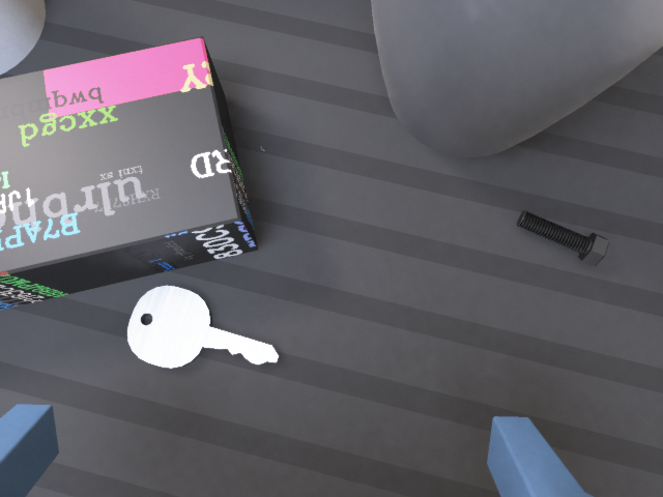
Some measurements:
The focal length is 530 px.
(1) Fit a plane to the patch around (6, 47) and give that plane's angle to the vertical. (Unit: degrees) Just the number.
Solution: 0
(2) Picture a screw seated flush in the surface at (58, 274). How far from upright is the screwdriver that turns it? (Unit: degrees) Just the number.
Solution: 90
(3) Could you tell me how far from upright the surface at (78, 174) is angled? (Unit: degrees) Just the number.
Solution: 90
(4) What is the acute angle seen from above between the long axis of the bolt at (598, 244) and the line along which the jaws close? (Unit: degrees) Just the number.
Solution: 24
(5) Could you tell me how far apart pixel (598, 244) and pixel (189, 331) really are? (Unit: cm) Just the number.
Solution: 13.4
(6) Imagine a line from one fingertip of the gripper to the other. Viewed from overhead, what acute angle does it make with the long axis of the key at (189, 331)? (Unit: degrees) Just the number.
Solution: 15
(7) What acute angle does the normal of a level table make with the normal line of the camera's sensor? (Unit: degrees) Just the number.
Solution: 14
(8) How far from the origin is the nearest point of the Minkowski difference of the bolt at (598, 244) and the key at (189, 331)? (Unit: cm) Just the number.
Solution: 8.9
